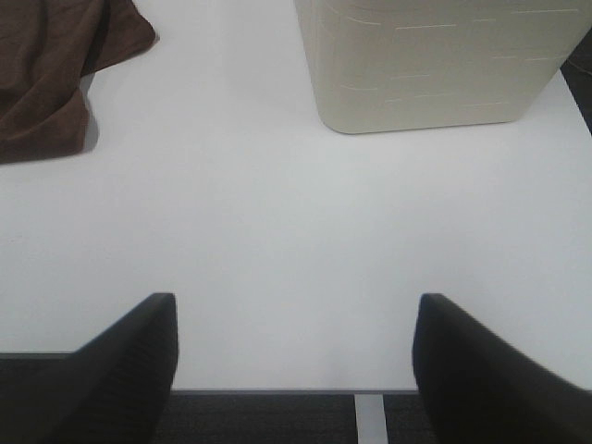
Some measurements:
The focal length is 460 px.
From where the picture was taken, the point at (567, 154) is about 45.0 cm away.
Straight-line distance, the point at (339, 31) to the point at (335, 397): 25.9 cm.
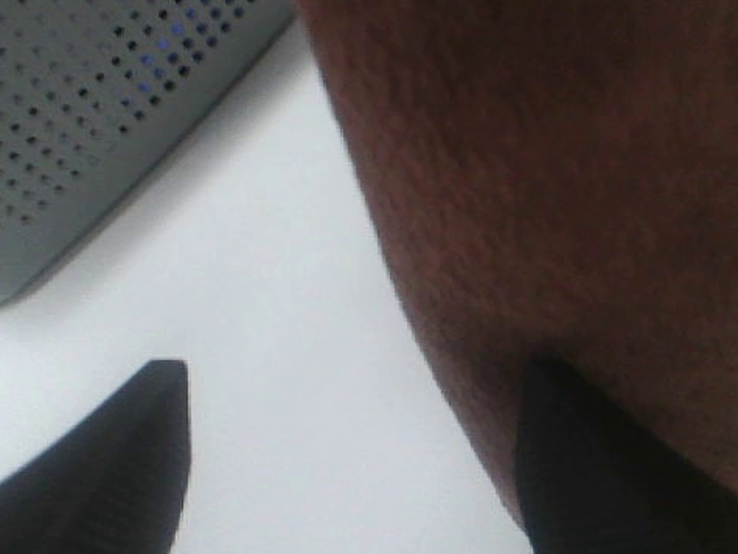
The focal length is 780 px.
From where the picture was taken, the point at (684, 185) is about 9.2 cm away.
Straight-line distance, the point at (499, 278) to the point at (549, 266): 0.7 cm.
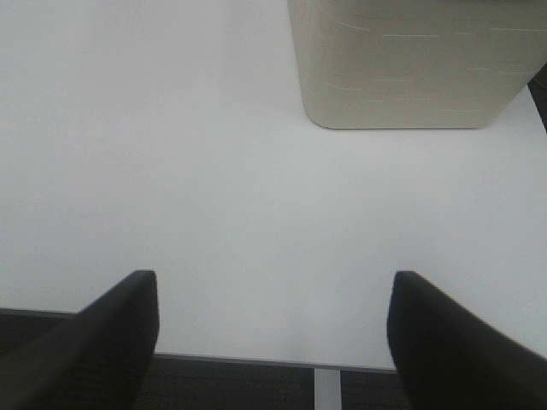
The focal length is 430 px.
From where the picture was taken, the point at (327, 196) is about 40.5 cm away.
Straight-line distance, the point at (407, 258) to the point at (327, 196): 9.0 cm.
